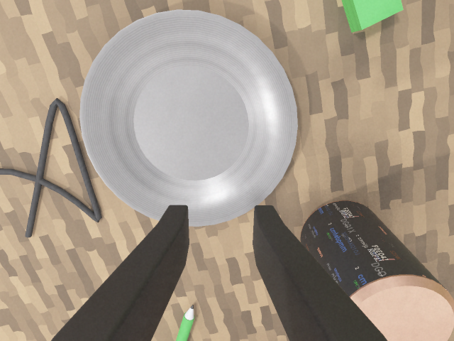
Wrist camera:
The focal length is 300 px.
The up/down move of the end effector in its own frame that lines it up with the plate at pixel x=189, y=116 is 1.0in up.
Lining my fingers up with the can takes a sideways move of 3.7in right.
The three-part move needed to put the fingertips on the spot at pixel x=301, y=142 is 2.7in right, 0.1in up and 5.2in forward.
Centering the tool tip on the plate calls for a sideways translation of 1.1in left.
Between the spot at pixel x=28, y=185 and the spot at pixel x=23, y=331, the closer to the fingers is the spot at pixel x=28, y=185.
